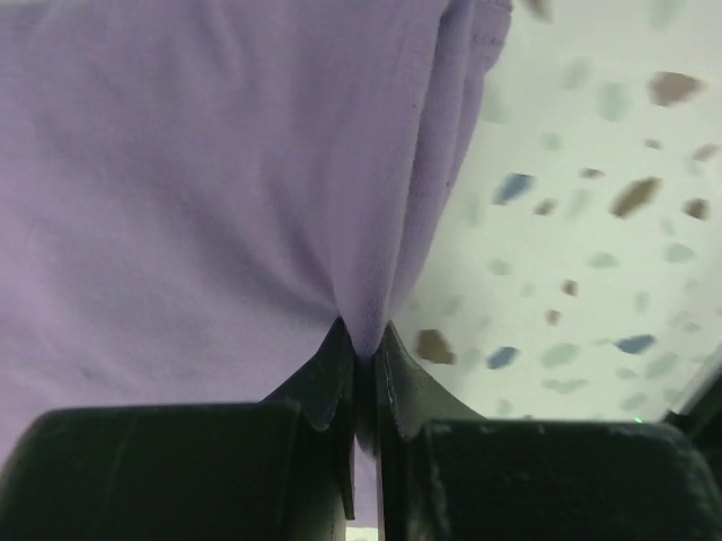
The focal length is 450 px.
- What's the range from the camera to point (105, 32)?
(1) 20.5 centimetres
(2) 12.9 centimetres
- 2
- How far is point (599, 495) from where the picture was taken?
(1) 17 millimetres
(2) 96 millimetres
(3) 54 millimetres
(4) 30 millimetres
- 4
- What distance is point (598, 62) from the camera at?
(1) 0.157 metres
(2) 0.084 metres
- 1
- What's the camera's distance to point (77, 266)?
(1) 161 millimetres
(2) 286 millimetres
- 1
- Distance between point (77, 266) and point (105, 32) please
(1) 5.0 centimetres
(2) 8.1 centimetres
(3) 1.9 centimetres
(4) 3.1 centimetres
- 2
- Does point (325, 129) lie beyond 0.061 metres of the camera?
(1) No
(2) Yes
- 2
